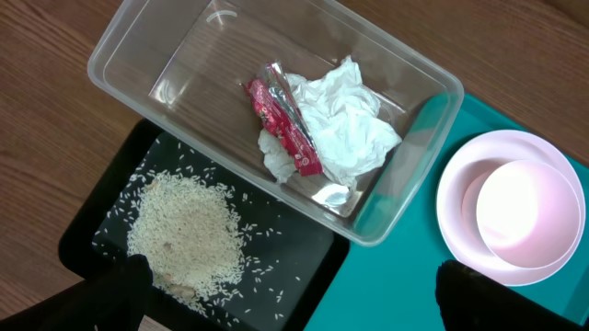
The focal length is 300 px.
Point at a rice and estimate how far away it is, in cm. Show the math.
Pixel: (188, 233)
Endpoints: (147, 184), (226, 282)
Span in the image = sqrt((226 - 147)^2 + (282 - 184)^2) = 126 px
Real span ≈ 14.9 cm
Distance from the camera = focal length * real span / span in the image = 300 * 14.9 / 126 = 35.5 cm
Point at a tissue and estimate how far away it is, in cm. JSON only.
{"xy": [345, 119], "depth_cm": 34.4}
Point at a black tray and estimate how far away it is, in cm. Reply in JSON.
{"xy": [101, 229], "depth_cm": 34.9}
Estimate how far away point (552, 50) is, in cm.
40.3
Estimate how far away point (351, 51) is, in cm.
34.2
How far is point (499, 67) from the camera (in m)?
0.397
